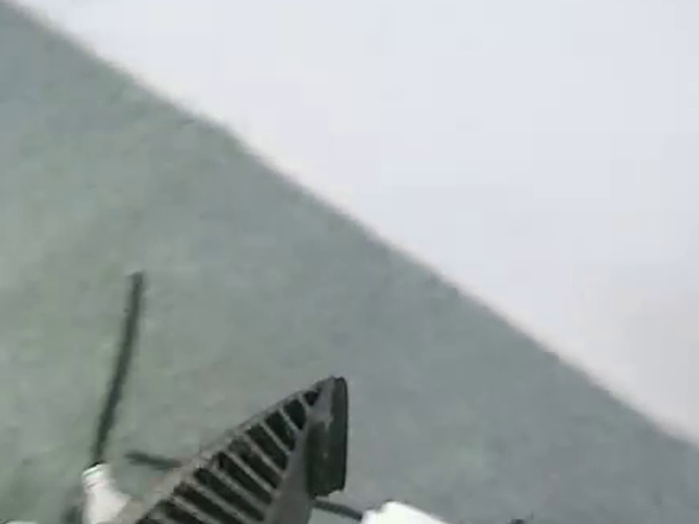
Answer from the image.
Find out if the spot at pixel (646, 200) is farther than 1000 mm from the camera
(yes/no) No
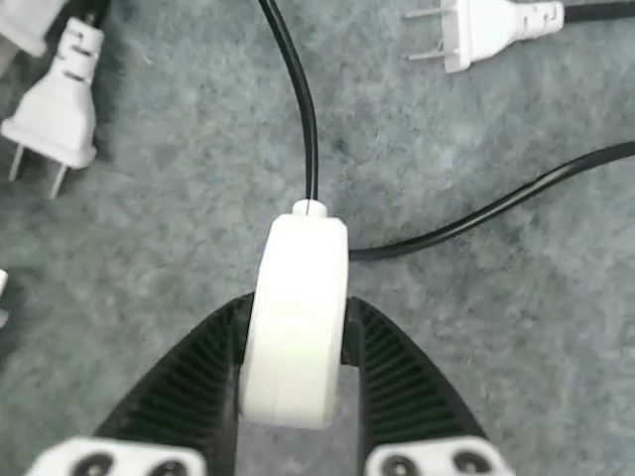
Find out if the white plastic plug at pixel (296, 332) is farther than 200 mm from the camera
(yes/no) No
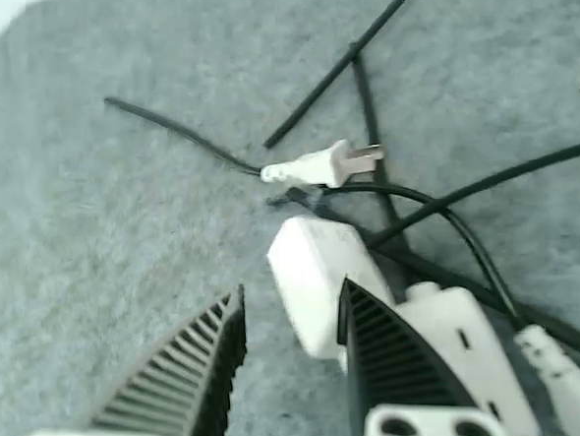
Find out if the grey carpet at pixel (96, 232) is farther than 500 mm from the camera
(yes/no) No
